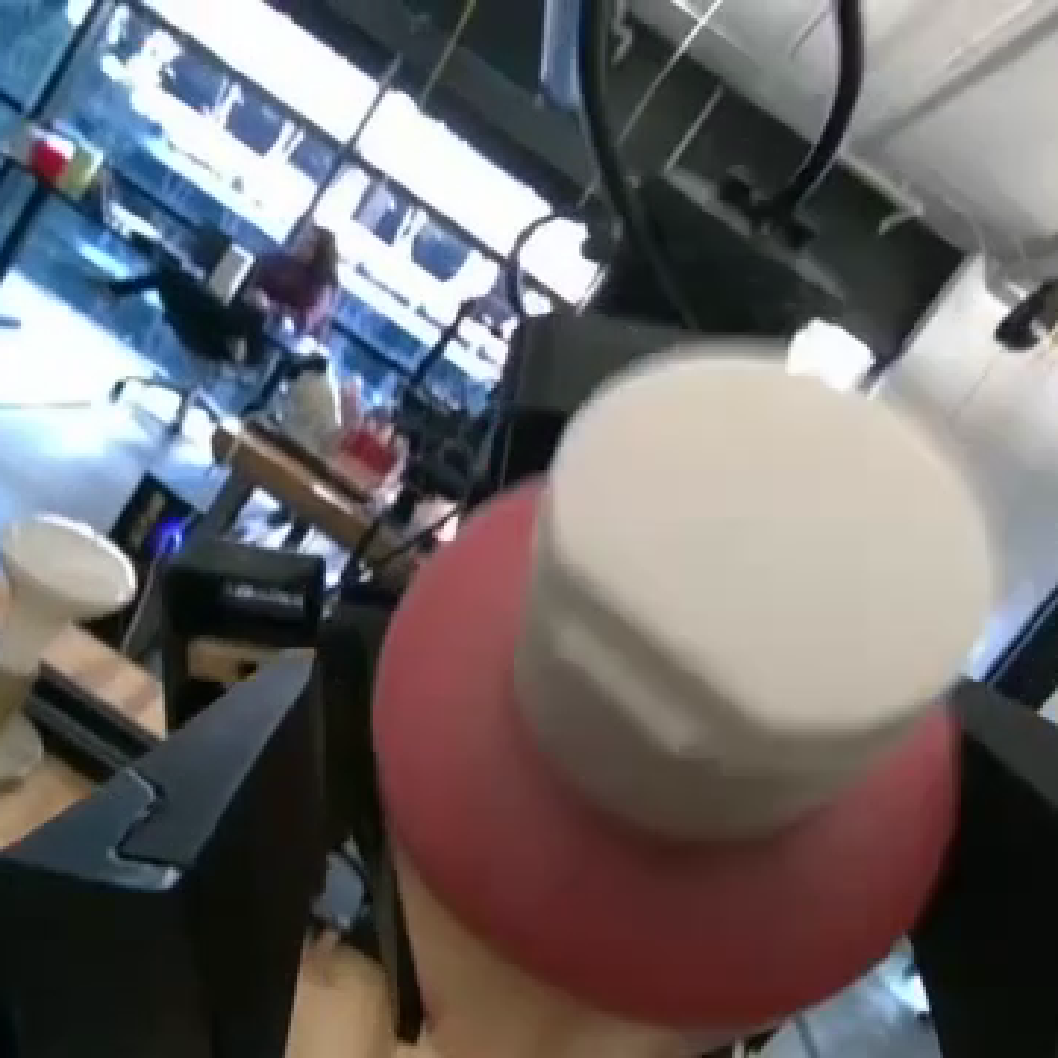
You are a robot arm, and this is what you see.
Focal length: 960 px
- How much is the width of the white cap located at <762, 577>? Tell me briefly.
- 0.026 m, roughly.
